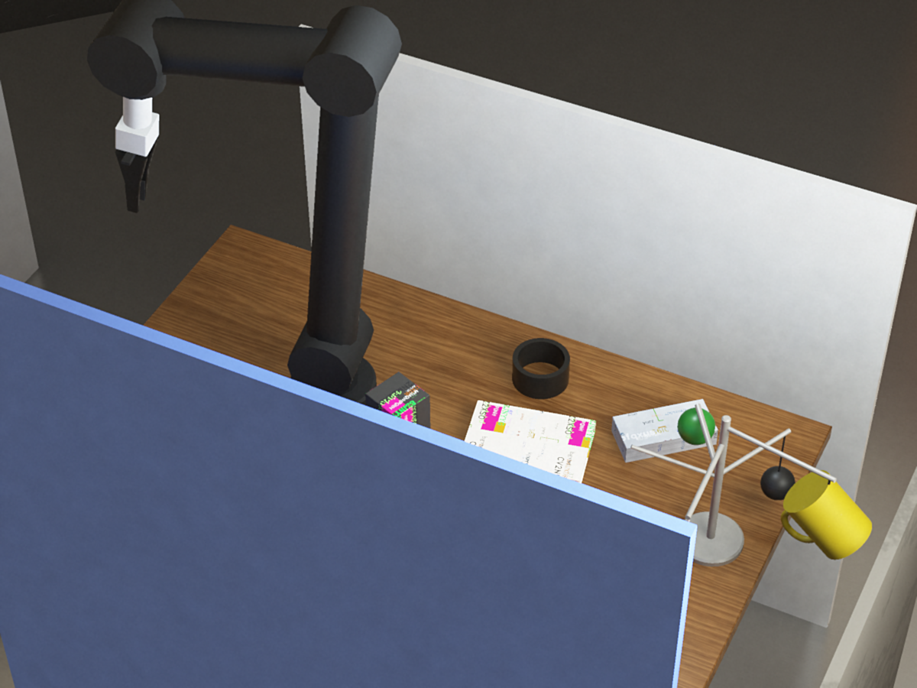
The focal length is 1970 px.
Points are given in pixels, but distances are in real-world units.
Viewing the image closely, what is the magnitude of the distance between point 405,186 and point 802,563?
3.492ft

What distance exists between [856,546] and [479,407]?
688mm

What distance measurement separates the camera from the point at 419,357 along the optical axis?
325.4cm

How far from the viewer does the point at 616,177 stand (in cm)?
339.3

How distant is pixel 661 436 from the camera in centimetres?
307.8

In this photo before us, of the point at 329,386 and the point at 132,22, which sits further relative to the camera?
the point at 329,386

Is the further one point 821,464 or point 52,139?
point 52,139

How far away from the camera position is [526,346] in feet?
10.52

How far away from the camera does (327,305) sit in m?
3.00

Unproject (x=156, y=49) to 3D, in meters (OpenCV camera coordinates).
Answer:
(-0.421, -0.410, 2.745)

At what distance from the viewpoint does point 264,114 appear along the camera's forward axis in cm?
509.7

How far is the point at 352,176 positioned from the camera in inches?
110.66

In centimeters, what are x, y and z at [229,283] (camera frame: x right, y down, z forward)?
(-39.3, -10.3, 338.3)

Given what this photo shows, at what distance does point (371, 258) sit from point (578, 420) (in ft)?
2.74

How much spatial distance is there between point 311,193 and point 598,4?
6.271ft

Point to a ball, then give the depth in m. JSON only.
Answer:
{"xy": [776, 482], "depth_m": 2.940}

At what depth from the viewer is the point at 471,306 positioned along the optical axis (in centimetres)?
334.0

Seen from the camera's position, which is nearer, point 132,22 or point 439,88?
point 132,22

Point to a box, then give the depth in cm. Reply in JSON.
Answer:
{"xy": [653, 431], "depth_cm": 308.6}
